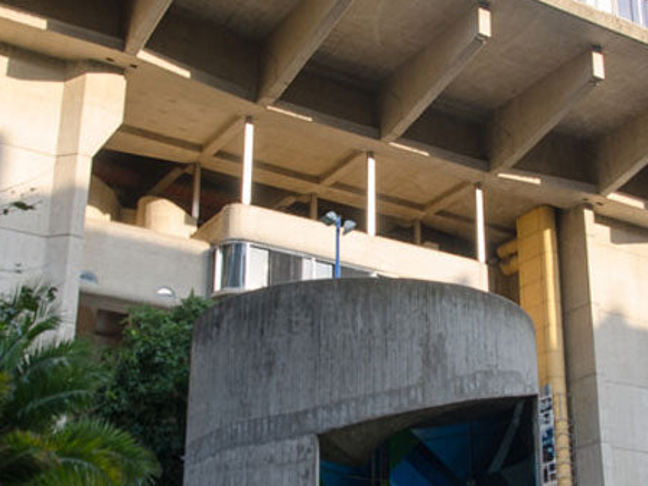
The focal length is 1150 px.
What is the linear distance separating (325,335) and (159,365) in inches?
273

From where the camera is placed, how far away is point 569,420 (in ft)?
97.6

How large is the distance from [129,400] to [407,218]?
14.5 m

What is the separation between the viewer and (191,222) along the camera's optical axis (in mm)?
28694

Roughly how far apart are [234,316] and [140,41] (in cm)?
1117

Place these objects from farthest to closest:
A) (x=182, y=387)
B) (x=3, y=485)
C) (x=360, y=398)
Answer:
1. (x=182, y=387)
2. (x=360, y=398)
3. (x=3, y=485)

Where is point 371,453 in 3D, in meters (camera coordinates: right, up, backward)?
(0.64, -2.78, -15.18)

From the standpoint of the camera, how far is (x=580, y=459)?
29227 millimetres

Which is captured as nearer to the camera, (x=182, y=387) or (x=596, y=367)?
(x=182, y=387)

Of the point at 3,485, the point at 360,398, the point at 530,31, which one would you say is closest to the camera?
the point at 3,485

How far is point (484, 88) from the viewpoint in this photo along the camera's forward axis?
91.6 feet

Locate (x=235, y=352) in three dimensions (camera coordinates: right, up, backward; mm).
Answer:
(-1054, -1328, -14022)

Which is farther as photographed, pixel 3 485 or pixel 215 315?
pixel 215 315

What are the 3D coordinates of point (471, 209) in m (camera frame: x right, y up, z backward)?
(4.10, 0.92, -31.59)

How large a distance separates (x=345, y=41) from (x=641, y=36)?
6.71 m

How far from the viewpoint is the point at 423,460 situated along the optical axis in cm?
1586

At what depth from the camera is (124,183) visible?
105 feet

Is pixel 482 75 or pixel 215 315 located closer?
pixel 215 315

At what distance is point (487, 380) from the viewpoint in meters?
13.9

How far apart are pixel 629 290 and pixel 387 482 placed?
17.2 meters

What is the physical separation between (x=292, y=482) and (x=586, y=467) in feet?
57.6

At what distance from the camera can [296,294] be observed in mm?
13946

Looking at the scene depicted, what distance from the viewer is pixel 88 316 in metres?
27.0
